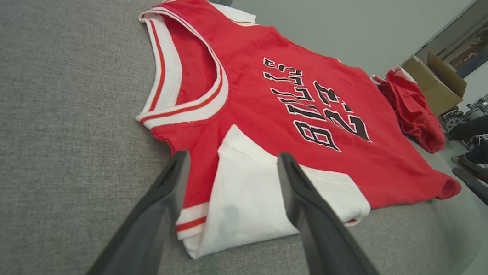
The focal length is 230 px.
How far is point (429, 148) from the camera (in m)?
0.405
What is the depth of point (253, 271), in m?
0.138
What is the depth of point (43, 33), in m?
0.153
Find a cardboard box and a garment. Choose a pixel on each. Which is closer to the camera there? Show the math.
Cardboard box: at (441, 84), depth ≈ 91.9 cm
Garment: at (399, 88), depth ≈ 40.1 cm
Depths: 40.1 < 91.9
Answer: garment
